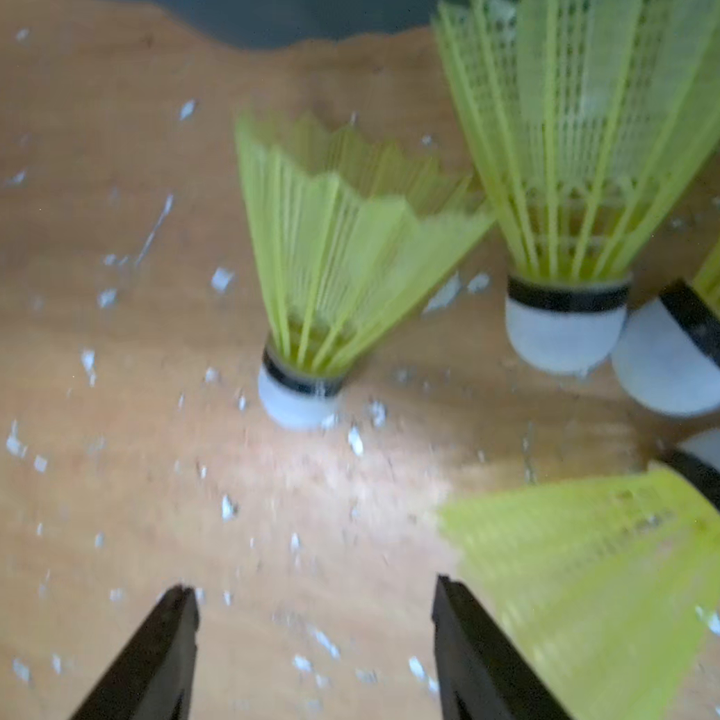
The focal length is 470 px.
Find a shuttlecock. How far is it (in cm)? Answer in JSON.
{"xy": [602, 78], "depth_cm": 8.6}
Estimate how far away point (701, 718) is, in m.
0.131
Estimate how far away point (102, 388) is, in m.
0.180
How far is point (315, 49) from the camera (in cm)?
13.6
